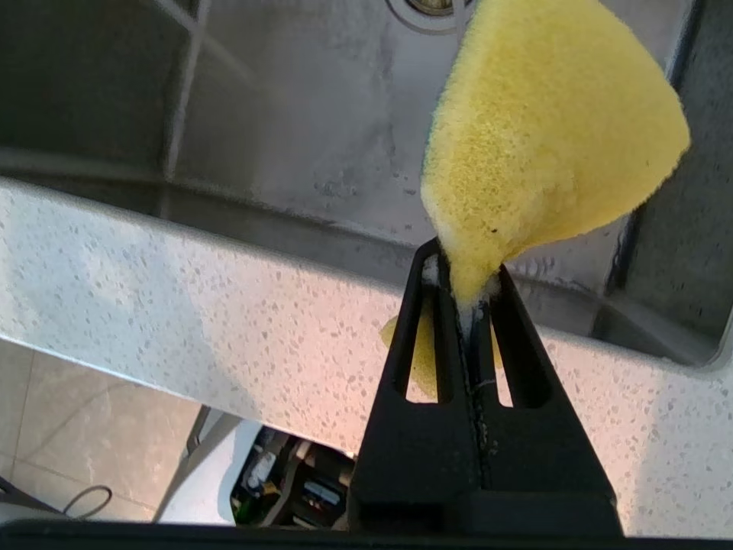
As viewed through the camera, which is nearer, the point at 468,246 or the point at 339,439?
the point at 468,246

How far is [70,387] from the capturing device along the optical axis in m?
1.452

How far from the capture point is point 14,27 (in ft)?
1.228

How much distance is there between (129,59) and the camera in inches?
18.50

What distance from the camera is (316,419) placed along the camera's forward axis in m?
0.304

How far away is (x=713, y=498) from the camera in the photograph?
9.91 inches

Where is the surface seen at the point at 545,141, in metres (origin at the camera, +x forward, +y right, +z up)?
(0.092, 0.035, 0.026)

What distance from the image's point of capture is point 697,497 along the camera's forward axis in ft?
0.833

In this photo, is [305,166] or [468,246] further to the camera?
[305,166]

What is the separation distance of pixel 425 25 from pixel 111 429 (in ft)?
4.565

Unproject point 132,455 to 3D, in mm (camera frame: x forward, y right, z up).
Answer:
(1412, -647, -502)

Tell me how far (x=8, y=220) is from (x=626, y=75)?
379mm

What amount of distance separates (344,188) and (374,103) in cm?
9.1

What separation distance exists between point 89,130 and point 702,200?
50.2cm

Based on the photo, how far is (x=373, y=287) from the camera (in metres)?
0.289

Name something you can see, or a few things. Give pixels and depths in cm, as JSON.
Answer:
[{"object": "sponge", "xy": [545, 153], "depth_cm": 9.3}]

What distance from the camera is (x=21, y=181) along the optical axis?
360mm

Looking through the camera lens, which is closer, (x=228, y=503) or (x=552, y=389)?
(x=552, y=389)
